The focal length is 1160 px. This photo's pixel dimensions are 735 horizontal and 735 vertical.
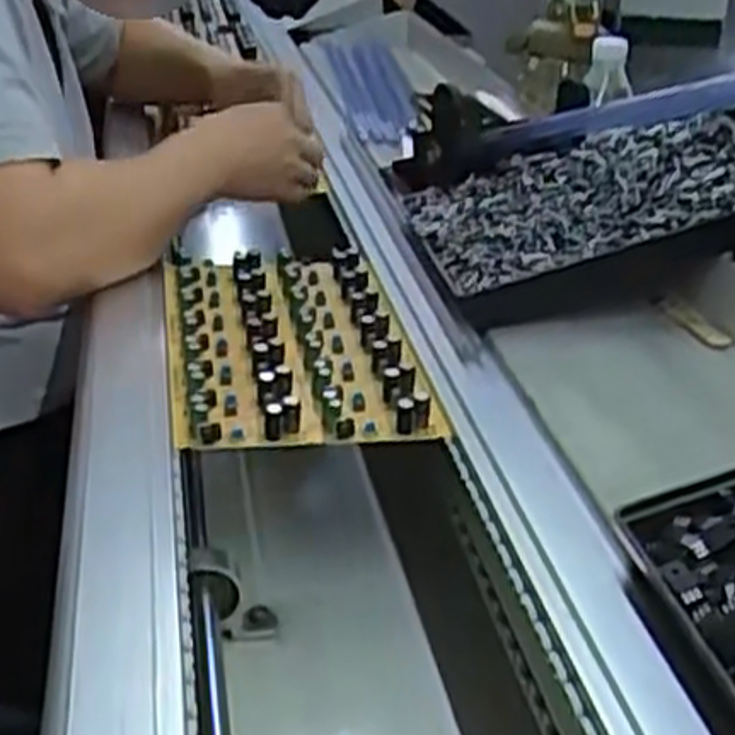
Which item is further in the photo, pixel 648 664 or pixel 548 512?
pixel 548 512

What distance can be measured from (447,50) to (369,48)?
0.426 ft

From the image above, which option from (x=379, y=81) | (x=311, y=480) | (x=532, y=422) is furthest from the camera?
(x=379, y=81)

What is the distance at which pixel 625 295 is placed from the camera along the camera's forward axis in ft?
2.41

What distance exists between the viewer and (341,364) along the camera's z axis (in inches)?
26.94

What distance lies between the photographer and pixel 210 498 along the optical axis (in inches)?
32.68

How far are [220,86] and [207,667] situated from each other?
2.130ft

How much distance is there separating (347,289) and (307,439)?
185 mm

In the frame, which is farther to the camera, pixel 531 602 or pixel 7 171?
pixel 7 171

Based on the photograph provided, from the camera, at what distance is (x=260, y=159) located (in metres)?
0.88

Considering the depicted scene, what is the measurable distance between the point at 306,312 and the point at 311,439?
13.5cm

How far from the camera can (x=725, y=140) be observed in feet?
2.56

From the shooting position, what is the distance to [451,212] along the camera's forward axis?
0.81m

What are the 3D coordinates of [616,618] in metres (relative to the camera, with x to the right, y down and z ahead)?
(0.103, 0.104, 0.479)

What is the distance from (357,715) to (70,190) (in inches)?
14.06

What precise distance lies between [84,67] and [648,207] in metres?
0.55

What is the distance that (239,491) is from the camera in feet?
2.73

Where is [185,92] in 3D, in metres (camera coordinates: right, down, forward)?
(-0.177, -0.267, 1.132)

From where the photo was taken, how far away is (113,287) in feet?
2.49

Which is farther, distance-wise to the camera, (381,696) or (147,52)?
(147,52)

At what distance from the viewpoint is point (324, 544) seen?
85.7 centimetres

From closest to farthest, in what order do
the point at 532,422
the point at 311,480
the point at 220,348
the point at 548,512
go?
the point at 548,512 < the point at 532,422 < the point at 220,348 < the point at 311,480

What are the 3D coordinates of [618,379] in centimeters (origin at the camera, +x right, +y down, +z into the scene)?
(15.2, 0.7, 70.1)
